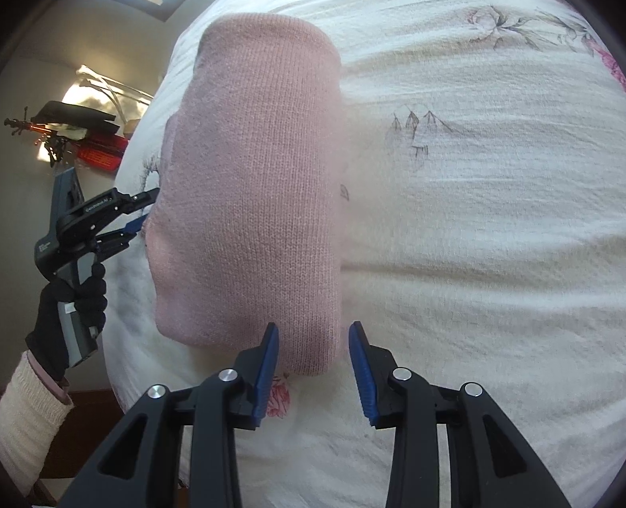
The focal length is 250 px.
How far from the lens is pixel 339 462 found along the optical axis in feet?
0.540

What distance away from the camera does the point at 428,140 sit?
156 mm

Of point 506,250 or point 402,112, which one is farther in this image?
point 402,112

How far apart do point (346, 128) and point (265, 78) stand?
0.091 metres

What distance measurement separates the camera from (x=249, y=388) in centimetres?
7.3

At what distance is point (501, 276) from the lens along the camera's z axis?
12.6cm

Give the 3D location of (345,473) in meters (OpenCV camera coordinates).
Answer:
(0.031, 0.207, 0.159)

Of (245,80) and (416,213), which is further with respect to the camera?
(416,213)

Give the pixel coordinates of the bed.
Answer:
(492,254)

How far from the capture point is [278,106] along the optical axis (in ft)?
0.405

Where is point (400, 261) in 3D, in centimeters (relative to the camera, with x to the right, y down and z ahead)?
(6.1, 0.5, 16.4)

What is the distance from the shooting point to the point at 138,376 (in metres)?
0.331

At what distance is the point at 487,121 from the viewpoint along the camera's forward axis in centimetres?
13.0

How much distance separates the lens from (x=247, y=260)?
141mm

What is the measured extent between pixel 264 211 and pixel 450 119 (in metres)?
0.158

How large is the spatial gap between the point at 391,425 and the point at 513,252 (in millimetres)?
135

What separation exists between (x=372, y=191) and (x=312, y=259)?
0.252 feet

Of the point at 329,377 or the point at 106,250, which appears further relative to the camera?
the point at 106,250
